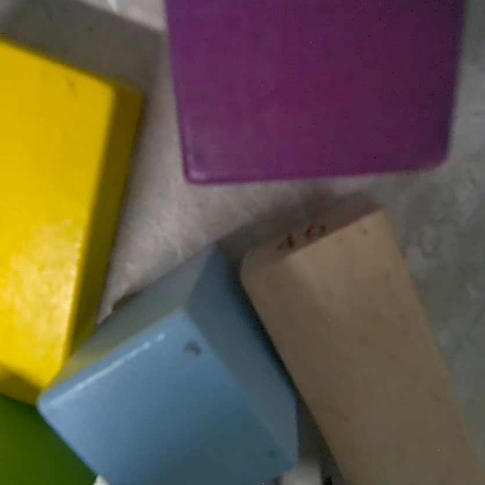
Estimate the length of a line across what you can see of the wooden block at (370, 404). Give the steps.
Actual span ≈ 2.4 cm
Edges: (320, 429), (447, 368)
Span in pixels = √((447 - 320)² + (429 - 368)²) = 141 px
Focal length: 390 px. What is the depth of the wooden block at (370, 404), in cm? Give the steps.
Distance = focal length · actual span / span in pixels = 390 · 2.4 / 141 = 6.6 cm
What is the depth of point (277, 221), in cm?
7.5
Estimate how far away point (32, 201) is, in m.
0.065
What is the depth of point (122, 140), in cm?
6.6
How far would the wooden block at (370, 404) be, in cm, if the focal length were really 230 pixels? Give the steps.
Distance = focal length · actual span / span in pixels = 230 · 2.4 / 141 = 3.9 cm
